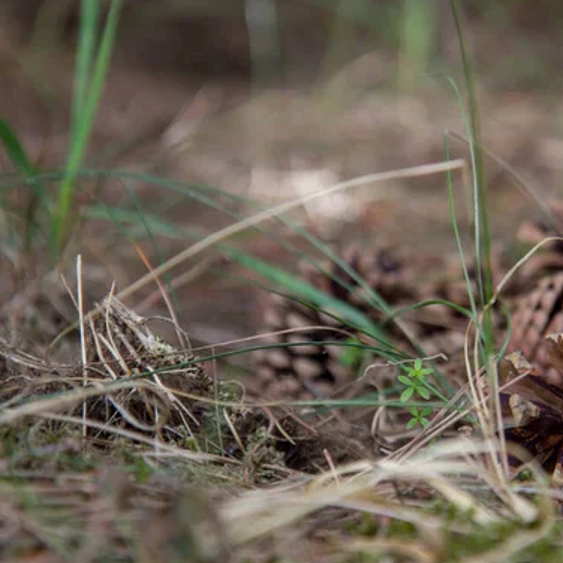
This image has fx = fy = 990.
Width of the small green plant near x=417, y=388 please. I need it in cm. 1.0
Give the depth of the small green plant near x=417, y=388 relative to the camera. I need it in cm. 24.7
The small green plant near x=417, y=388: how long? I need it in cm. 1.7
